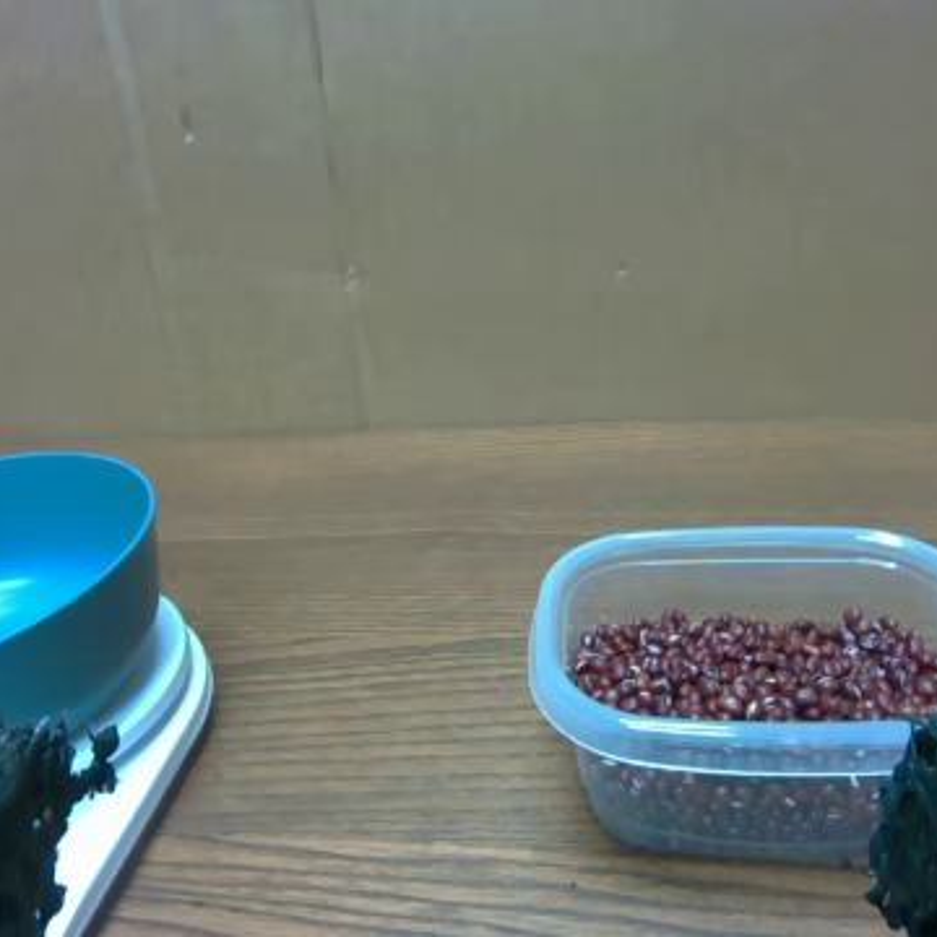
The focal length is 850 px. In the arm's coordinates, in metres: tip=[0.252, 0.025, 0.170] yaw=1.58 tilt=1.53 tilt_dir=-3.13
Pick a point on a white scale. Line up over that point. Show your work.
White scale: at (162, 711)
Going straight down, the gripper lands: below the picture
Error right in the picture ≈ -0.141 m
Error up in the picture ≈ 0.183 m
Picture right, in the arm's axes = (cos(yaw), sin(yaw)) = (cos(1.58), sin(1.58)) = (-0.009, 1.000)
Picture up, in the arm's axes = (-sin(yaw), cos(yaw)) = (-1.000, -0.009)
Move = error right × picture right + error up × picture up = -0.141 × (-0.009, 1.000) + 0.183 × (-1.000, -0.009) = (-0.182, -0.143) m
New position = tip + move = (0.252, 0.025) + (-0.182, -0.143) = (0.070, -0.118) m
Distance to move = √((-0.182)² + (-0.143)²) = 0.231 m
Lined up before the move (within 0.02 m)? 0.231 ≥ 0.02, so no
